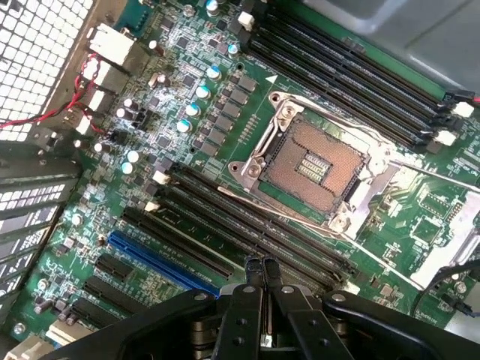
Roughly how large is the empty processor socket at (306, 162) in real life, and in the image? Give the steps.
Actual span ≈ 5.7 cm
Edges: (277, 146), (349, 187)
Span in the image = √((349 − 277)² + (187 − 146)²) = 83 px
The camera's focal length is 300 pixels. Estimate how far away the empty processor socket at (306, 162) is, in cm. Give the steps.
Depth = focal length × actual span / span in the image = 300 × 5.7 / 83 = 20.6 cm
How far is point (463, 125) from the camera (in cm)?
18.0
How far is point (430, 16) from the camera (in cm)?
15.1
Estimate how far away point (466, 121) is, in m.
0.198
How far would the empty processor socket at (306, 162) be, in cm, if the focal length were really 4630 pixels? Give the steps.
Depth = focal length × actual span / span in the image = 4630 × 5.7 / 83 = 318.0 cm
